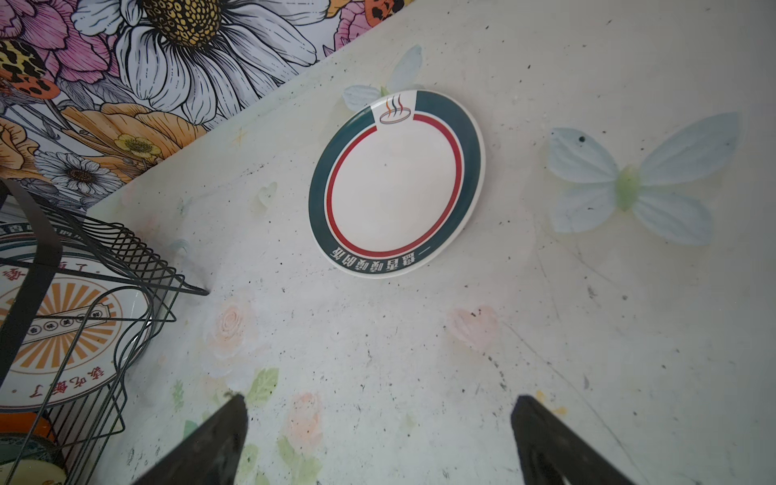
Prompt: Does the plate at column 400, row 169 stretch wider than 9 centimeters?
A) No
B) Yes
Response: B

